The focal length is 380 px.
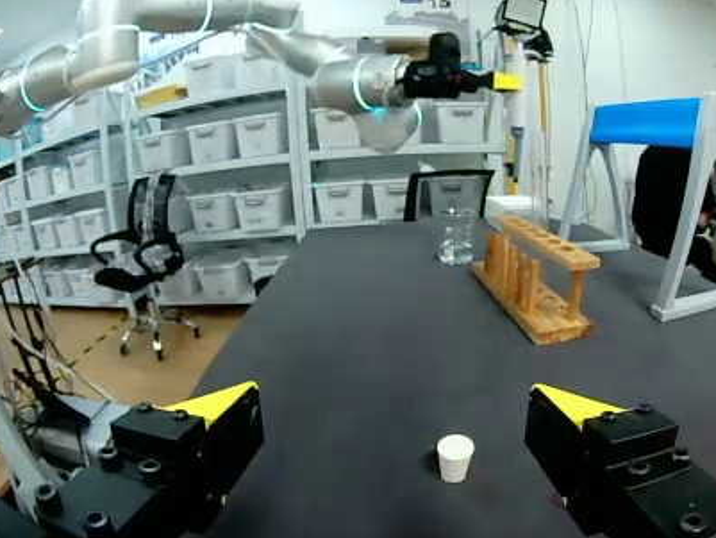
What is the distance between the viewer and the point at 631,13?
1966mm

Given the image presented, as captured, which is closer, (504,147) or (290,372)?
(290,372)

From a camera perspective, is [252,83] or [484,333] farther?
[252,83]

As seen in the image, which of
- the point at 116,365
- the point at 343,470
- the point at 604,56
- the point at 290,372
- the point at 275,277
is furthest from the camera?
the point at 604,56

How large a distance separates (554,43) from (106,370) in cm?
363.0

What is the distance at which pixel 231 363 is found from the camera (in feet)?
1.175

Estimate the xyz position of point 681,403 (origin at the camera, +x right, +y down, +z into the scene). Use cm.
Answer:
(25.2, 11.1, 20.2)

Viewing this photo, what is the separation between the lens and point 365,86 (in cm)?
59.4

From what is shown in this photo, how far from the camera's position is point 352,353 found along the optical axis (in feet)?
1.199

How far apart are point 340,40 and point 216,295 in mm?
1704

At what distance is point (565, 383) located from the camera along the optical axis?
0.270 m

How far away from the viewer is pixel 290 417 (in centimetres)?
27.7

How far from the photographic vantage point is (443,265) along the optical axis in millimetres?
600

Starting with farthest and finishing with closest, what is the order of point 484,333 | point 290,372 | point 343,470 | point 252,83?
point 252,83, point 484,333, point 290,372, point 343,470

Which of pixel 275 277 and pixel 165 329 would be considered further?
pixel 165 329

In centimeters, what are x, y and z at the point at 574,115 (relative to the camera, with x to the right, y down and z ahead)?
(157.9, -114.3, 229.4)

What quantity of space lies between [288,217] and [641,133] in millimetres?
2000

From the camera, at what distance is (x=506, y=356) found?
326mm

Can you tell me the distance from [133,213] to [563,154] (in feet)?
9.719

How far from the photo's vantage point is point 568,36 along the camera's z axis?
6.923 ft

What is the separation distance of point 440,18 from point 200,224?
6.938ft

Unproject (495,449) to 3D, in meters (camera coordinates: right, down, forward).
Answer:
(0.088, 0.121, 0.219)

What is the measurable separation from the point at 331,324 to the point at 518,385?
0.727ft
